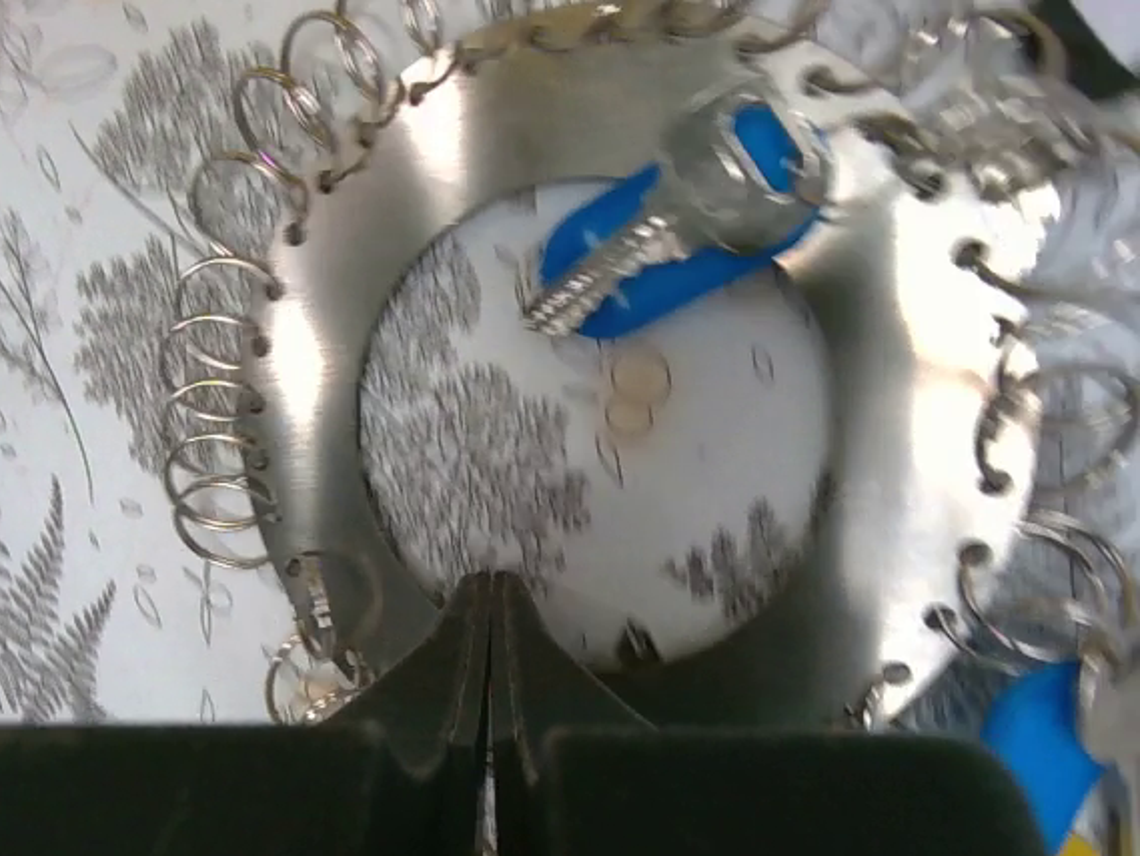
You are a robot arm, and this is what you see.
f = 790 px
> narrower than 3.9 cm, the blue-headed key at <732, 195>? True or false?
True
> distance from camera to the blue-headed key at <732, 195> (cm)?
Roughly 12.0 cm
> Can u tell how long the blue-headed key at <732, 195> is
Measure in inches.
Roughly 1.9 in
